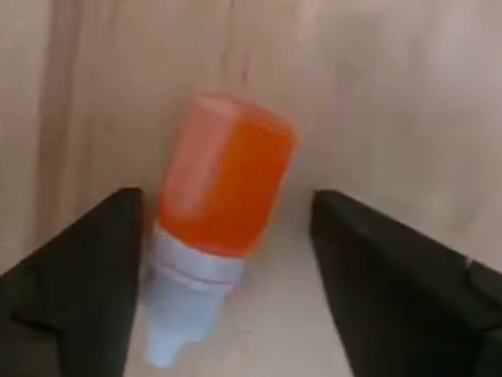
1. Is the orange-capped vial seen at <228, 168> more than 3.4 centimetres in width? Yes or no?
no
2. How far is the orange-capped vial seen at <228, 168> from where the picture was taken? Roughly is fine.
~10 centimetres
